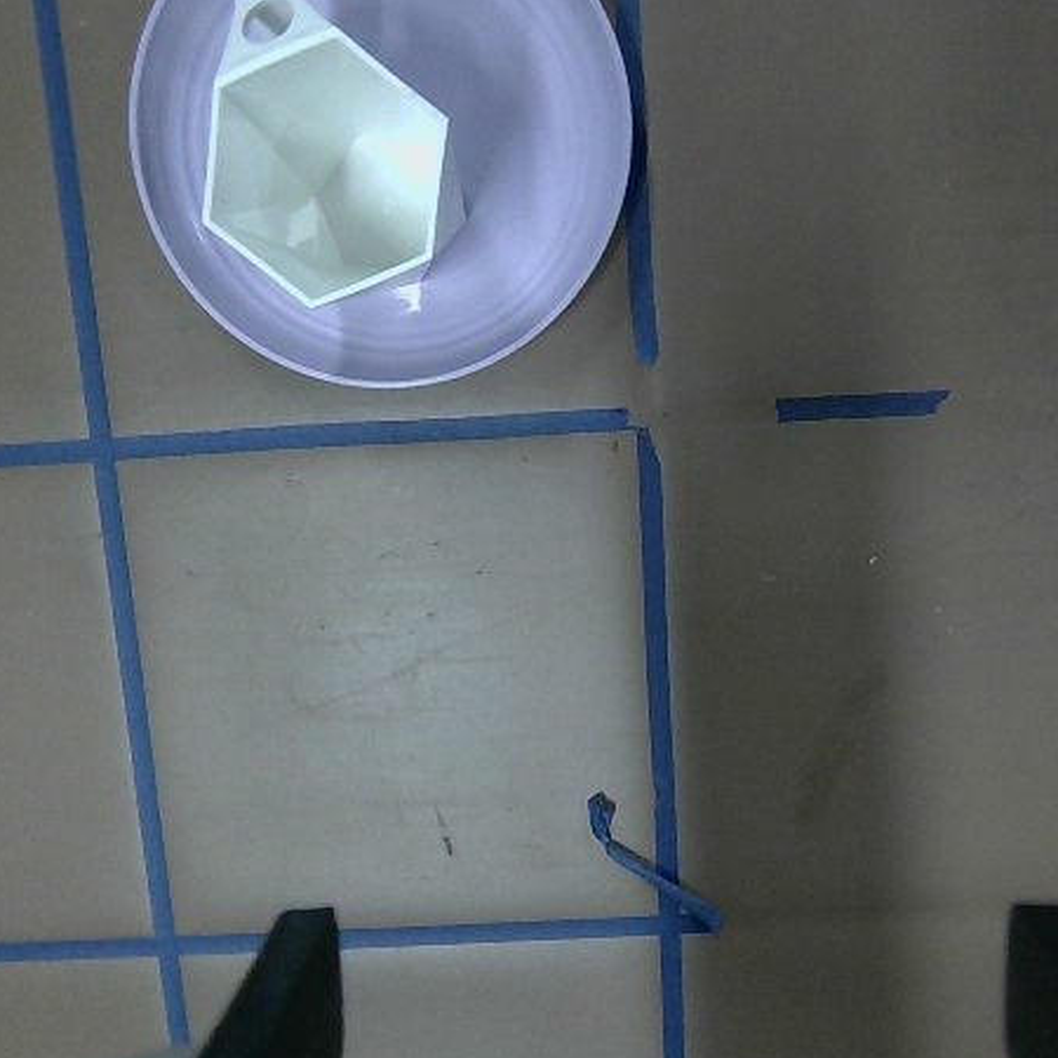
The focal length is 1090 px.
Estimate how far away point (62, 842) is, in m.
0.511
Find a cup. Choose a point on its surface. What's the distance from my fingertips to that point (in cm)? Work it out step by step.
Where the fingertips would meet: pixel (678, 916), depth ≈ 16.0 cm
Cup: pixel (325, 179), depth ≈ 45.0 cm
Ahead = object depth - fingertip depth = 45.0 - 16.0 = 29.0 cm
Right of the fingertips ≈ -12.4 cm
Down from the fingertips ≈ -19.9 cm
Distance = sqrt(ahead^2 + right^2 + down^2) = sqrt(29.0^2 + (-12.4)^2 + (-19.9)^2) = 37.3 cm
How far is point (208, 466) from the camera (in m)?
0.479
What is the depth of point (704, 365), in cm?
46.8
